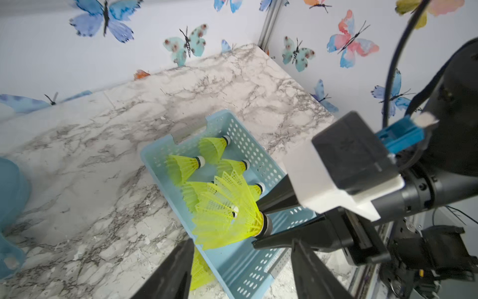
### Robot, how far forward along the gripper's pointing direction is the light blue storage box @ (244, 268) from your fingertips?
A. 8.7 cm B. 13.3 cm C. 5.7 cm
B

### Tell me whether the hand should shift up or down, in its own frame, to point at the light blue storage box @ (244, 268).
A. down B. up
A

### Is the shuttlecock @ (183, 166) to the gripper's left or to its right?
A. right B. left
B

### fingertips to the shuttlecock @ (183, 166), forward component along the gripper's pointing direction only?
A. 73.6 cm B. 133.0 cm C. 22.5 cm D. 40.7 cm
C

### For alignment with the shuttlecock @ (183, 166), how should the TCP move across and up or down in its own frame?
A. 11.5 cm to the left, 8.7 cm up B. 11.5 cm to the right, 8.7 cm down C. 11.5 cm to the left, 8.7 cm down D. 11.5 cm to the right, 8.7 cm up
C

